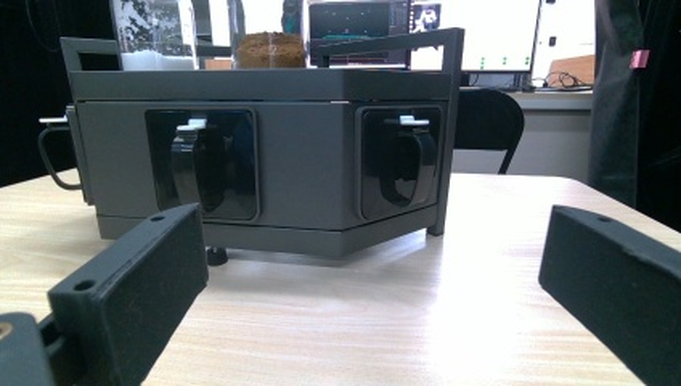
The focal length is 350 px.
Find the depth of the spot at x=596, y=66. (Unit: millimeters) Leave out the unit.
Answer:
1248
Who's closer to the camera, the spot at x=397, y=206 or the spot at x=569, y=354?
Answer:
spot at x=569, y=354
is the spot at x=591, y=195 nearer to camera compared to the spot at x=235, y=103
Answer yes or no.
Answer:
no
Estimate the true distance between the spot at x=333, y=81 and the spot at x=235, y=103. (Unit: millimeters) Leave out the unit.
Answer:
55
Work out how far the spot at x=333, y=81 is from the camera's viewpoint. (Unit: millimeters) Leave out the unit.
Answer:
176
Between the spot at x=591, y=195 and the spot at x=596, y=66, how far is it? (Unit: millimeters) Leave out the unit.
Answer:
1202
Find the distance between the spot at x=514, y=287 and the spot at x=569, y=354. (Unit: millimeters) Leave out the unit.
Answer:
51
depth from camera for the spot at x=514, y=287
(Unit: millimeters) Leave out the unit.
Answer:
192
